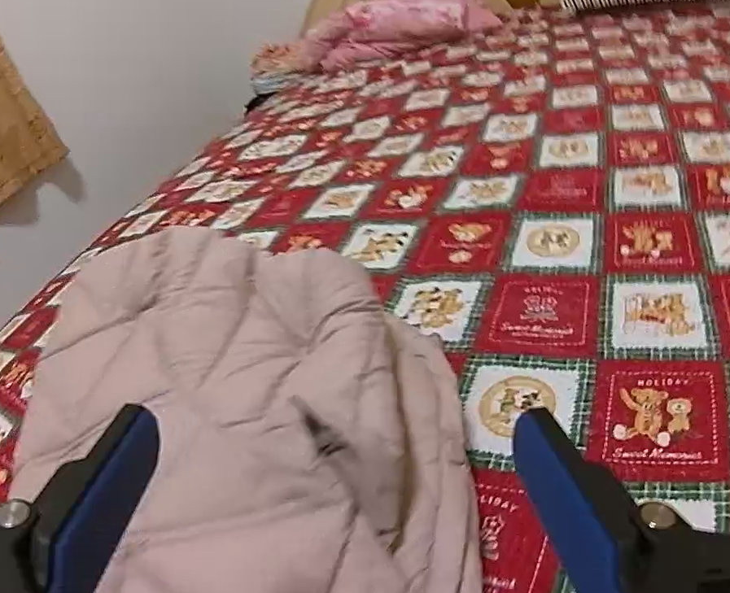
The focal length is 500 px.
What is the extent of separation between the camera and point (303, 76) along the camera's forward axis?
149.7cm

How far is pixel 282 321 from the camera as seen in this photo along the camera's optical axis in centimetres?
27.5

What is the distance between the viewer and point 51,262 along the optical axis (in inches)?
58.78

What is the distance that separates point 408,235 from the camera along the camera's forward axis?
519 millimetres

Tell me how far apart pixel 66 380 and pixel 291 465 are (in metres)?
0.186

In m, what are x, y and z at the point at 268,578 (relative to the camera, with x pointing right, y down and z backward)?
(-0.035, 0.107, -0.165)

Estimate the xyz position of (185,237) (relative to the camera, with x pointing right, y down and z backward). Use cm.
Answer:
(-11.9, -3.9, -31.7)

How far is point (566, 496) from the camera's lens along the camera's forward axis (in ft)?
0.278

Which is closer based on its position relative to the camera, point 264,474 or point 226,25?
point 264,474

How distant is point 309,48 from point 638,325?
1.372 metres

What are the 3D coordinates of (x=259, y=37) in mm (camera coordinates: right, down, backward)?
(-450, -1134, -1943)

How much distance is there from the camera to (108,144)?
167.4 cm

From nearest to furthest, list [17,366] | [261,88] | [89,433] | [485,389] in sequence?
[89,433]
[485,389]
[17,366]
[261,88]

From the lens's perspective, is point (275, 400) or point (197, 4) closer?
point (275, 400)

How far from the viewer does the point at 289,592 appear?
0.161 meters

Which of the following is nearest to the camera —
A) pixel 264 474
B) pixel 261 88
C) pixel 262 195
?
pixel 264 474

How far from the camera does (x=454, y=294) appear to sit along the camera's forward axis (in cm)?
42.3

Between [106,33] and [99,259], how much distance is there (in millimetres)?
1805

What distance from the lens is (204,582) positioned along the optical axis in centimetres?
16.6

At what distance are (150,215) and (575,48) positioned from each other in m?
0.940

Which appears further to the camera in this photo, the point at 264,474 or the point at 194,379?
the point at 194,379

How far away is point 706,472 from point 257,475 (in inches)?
9.56

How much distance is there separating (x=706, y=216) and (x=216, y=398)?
0.443m
